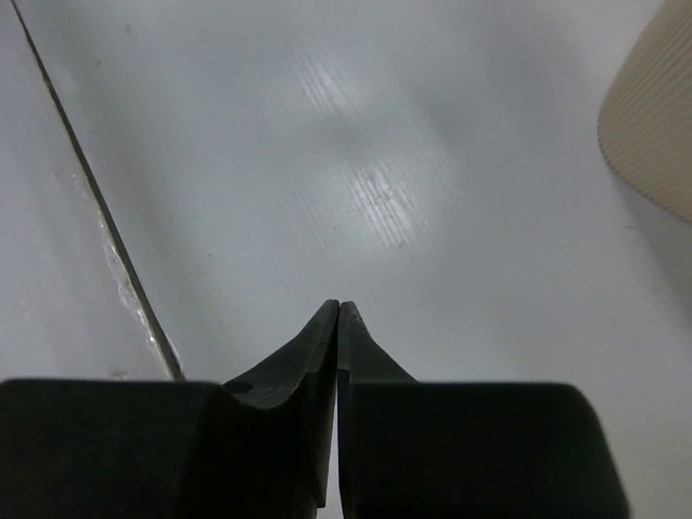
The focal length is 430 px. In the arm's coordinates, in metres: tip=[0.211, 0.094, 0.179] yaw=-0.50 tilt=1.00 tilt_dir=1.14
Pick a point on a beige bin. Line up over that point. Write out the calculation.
Beige bin: at (644, 119)
Going straight down, the gripper lands at: (372, 311)
Gap right in the image ≈ 0.165 m
Gap up in the image ≈ 0.111 m
Image right, in the arm's axes = (cos(yaw), sin(yaw)) = (cos(-0.50), sin(-0.50)) = (0.878, -0.479)
Image up, in the arm's axes = (-sin(yaw), cos(yaw)) = (0.479, 0.878)
Move = gap right * image right + gap up * image up = 0.165 * (0.878, -0.479) + 0.111 * (0.479, 0.878) = (0.198, 0.018) m
Goal = tip + move = (0.211, 0.094) + (0.198, 0.018) = (0.409, 0.112) m
Distance to move = sqrt(0.198^2 + 0.018^2) = 0.199 m
Lined up already (within 0.02 m)? 0.199 >= 0.02, so no
